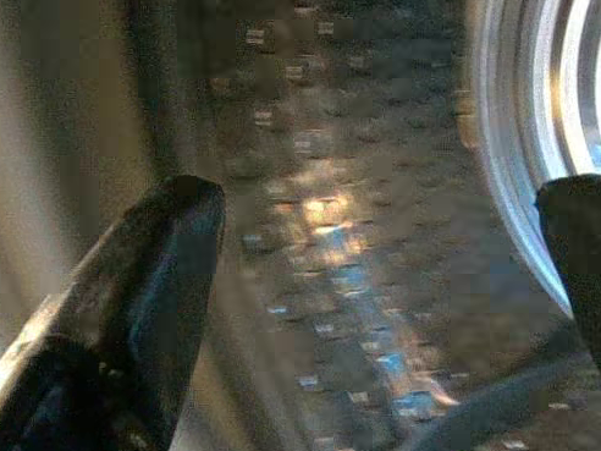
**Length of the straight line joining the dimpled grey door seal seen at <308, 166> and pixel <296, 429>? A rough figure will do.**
Approx. 19 cm

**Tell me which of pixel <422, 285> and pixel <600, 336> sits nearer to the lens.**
Pixel <600, 336>

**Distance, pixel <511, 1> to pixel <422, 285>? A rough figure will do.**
Approx. 27 cm

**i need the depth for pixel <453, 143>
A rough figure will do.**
Approx. 44 cm

